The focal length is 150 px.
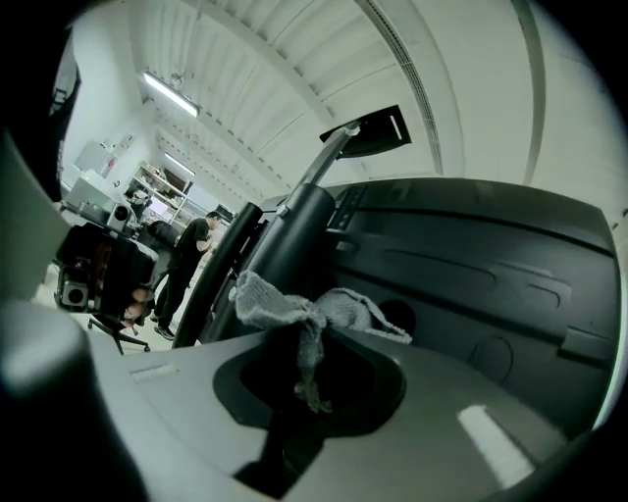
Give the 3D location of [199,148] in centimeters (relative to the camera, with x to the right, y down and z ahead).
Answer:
(-285.5, -254.3, 268.1)

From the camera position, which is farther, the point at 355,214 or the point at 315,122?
the point at 315,122

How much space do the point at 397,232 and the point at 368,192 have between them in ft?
0.472

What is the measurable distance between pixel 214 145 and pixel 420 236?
398.9 cm

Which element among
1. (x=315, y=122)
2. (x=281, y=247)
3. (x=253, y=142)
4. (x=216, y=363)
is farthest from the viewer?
(x=253, y=142)

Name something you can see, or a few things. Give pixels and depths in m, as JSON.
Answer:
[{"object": "tv stand", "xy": [281, 251], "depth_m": 0.129}]

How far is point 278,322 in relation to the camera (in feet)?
0.274

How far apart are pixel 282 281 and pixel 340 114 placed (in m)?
1.734

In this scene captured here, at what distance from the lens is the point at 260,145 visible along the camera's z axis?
6.732 feet

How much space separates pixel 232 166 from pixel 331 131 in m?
3.791

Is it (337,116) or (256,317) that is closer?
(256,317)

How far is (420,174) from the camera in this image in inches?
51.07

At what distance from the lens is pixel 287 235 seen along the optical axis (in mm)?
131

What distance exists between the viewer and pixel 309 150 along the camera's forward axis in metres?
1.782

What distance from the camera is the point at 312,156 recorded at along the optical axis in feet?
6.126

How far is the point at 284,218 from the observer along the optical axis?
136 millimetres

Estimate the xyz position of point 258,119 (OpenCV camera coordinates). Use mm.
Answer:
(-762, -1784, 1539)

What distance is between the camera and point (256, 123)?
5.288 ft
